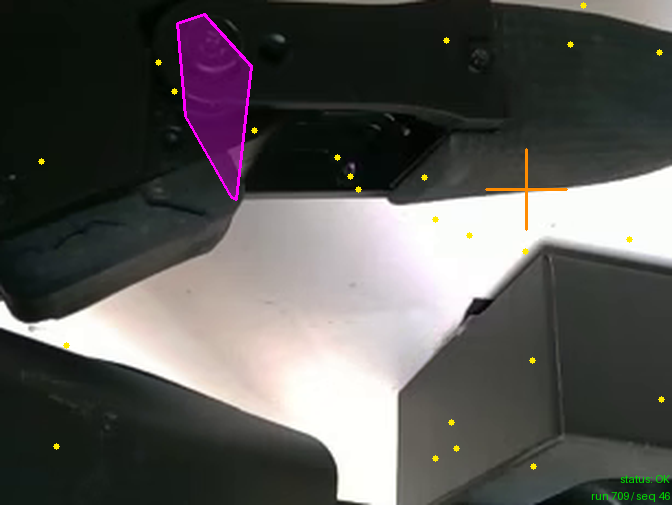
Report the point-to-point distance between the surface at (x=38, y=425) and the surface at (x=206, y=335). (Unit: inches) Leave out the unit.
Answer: 6
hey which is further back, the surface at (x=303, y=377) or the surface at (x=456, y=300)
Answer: surface at (x=303, y=377)
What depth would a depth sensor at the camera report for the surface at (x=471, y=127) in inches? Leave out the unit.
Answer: 4
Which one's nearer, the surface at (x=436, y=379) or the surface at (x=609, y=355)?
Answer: surface at (x=609, y=355)
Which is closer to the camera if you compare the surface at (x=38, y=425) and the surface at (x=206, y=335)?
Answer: surface at (x=38, y=425)
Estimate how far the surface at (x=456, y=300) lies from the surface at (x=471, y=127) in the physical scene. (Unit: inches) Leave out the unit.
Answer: 4
